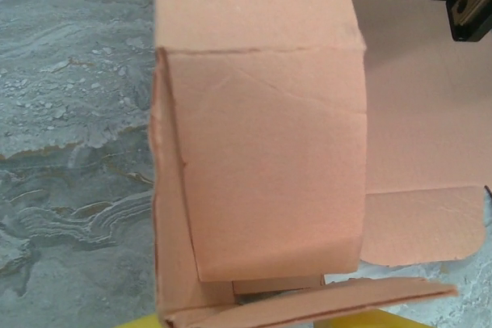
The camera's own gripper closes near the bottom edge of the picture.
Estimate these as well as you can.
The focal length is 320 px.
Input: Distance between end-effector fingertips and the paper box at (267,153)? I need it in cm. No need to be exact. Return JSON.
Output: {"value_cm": 5}
